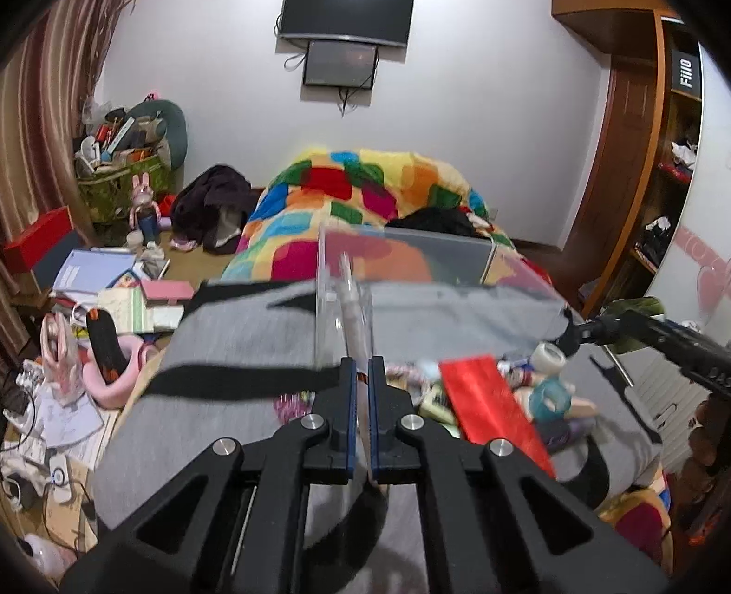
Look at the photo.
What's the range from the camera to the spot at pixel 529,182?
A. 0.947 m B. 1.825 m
B

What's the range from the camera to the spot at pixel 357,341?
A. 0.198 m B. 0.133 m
B

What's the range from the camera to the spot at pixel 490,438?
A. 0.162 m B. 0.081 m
A

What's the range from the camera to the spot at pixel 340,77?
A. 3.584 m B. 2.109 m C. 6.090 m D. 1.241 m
D

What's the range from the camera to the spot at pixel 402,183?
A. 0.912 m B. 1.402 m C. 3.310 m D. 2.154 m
A

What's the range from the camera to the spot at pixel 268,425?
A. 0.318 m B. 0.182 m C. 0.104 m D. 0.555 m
B

